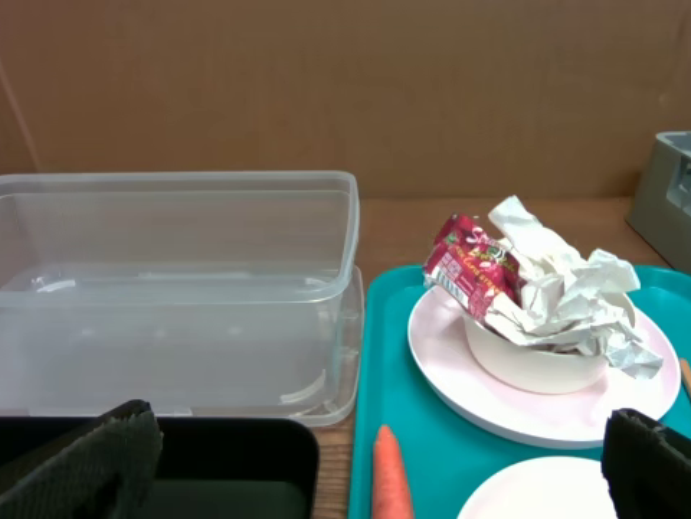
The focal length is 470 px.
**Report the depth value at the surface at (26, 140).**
approximately 616 mm

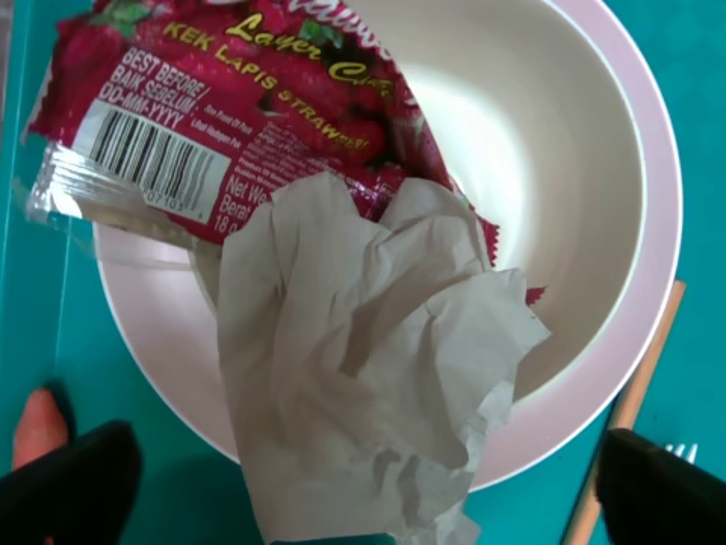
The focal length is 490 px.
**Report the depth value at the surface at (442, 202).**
approximately 118 mm

